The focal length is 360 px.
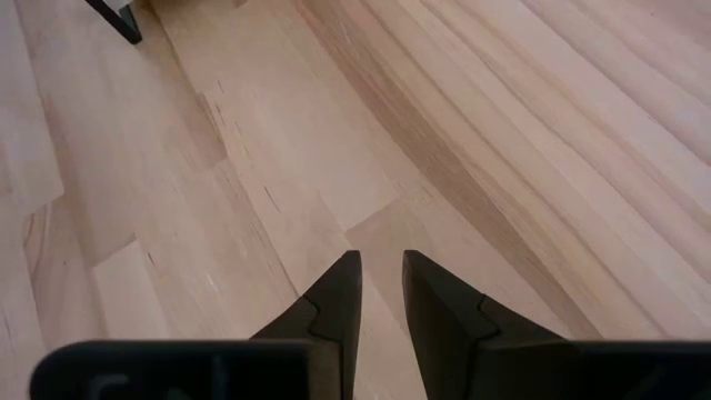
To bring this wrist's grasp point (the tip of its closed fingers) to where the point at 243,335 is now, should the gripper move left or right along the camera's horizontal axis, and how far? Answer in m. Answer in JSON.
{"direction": "left", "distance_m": 0.082}

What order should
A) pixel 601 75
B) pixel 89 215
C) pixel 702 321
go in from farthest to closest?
pixel 89 215
pixel 601 75
pixel 702 321

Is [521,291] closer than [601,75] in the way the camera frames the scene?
Yes

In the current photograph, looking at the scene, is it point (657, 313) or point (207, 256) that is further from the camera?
point (207, 256)

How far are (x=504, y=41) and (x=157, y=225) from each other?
0.972 ft

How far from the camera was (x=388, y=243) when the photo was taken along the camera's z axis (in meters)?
0.24

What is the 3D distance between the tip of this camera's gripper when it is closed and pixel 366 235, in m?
0.13

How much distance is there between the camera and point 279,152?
0.895 ft

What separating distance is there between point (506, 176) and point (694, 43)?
0.517ft

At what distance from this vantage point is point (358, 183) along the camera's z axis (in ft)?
0.83

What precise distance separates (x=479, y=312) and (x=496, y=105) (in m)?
0.22

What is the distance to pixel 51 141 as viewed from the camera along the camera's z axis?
0.32 meters

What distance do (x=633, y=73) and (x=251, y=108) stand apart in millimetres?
276

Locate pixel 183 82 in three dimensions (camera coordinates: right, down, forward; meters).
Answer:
(-0.147, -0.105, 0.313)

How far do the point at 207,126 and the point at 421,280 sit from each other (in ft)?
0.85

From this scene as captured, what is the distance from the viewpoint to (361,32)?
0.29 meters

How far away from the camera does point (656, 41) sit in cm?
24.6

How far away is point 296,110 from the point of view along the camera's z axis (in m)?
0.28

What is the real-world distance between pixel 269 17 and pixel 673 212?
0.33 m

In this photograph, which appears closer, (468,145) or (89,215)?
(468,145)

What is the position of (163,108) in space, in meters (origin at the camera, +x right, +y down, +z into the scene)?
(-0.162, -0.082, 0.308)

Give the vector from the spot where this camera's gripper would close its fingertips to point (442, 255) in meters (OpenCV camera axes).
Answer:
(0.046, 0.014, 0.118)

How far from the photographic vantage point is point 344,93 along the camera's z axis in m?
0.28

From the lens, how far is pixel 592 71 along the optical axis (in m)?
0.25

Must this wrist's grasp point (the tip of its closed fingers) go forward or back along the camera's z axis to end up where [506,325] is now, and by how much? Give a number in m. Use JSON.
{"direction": "back", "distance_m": 0.046}

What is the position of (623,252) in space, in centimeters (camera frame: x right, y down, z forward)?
(15.9, 2.9, 20.9)

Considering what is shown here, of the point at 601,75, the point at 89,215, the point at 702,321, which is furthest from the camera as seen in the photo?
the point at 89,215
